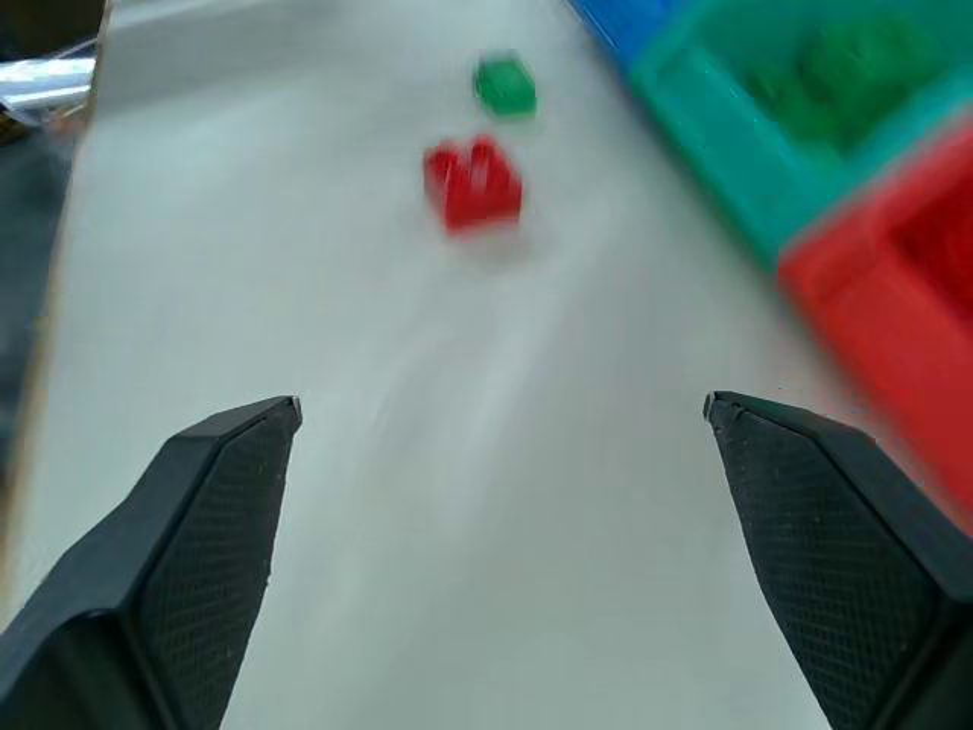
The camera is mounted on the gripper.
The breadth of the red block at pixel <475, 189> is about 3.9 centimeters.
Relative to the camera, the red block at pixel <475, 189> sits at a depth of 23.7 centimeters.
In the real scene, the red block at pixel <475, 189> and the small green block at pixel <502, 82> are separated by 7.9 centimeters, point to point.
